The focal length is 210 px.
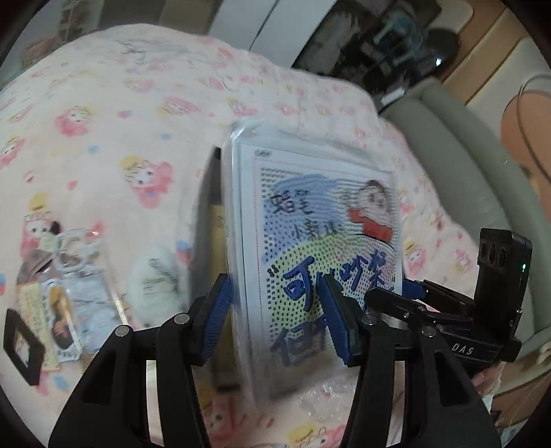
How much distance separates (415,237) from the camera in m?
0.502

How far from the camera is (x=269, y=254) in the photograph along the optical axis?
123mm

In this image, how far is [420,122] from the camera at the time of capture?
91.1cm

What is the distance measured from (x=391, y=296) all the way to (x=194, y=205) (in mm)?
273

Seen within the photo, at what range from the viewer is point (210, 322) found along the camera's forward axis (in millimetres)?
85

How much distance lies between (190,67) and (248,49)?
1.175 m

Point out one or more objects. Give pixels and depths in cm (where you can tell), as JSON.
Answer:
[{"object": "plastic-wrapped cartoon packet", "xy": [317, 255]}, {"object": "bed", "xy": [138, 103], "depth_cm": 33.4}]

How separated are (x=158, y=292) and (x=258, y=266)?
0.135m

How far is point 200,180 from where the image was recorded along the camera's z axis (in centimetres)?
32.1

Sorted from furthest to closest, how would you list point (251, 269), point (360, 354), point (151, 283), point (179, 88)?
point (179, 88)
point (151, 283)
point (251, 269)
point (360, 354)

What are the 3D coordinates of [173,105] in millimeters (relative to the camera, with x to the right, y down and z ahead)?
(-222, -267, 379)

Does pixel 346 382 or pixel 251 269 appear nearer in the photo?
pixel 251 269

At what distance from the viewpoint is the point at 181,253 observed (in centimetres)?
24.9

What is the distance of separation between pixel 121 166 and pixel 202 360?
0.319 meters

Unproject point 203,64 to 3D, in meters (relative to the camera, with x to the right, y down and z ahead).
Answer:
(-0.242, -0.557, 0.551)

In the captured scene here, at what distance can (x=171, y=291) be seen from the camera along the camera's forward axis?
7.66 inches

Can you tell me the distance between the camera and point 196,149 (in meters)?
0.347

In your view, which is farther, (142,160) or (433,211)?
(433,211)
